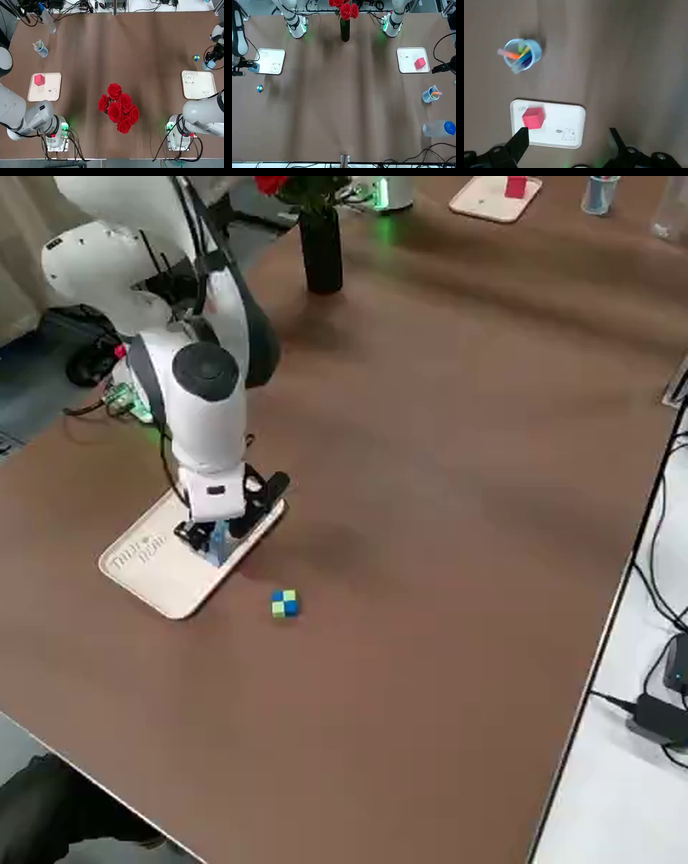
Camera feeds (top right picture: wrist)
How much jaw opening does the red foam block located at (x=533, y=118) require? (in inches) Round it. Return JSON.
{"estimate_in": 4}
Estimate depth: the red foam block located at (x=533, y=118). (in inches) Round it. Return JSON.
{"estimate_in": 20}
